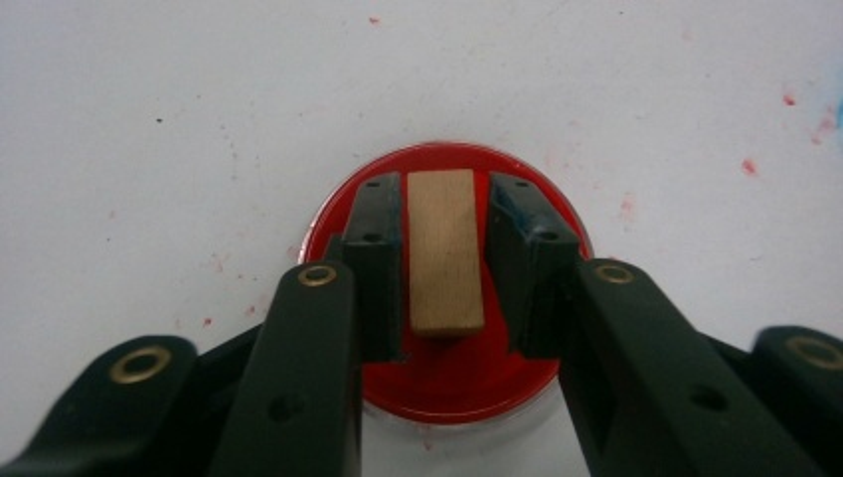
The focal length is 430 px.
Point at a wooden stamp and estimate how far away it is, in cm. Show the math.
Position in the image: (446, 247)
Edge pixels: (439, 172), (448, 337)
Apparent size = √((448 − 439)² + (337 − 172)²) = 165 px
True size ≈ 3.9 cm
Depth = focal length × true size ÷ apparent size = 430 × 3.9 ÷ 165 = 10.2 cm
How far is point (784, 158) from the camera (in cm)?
13.4
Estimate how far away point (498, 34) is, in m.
0.15
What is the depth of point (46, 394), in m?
0.12
